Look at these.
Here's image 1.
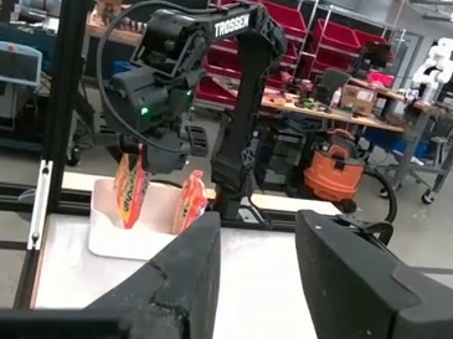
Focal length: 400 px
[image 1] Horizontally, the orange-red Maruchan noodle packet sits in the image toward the left.
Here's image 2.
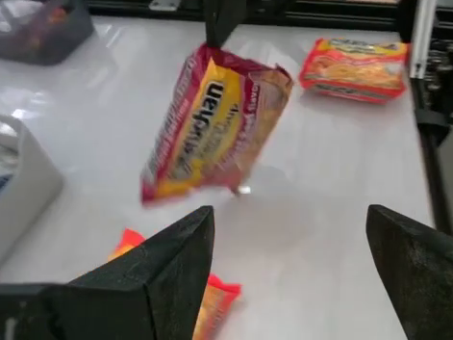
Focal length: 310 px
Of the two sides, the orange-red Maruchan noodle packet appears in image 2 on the right.
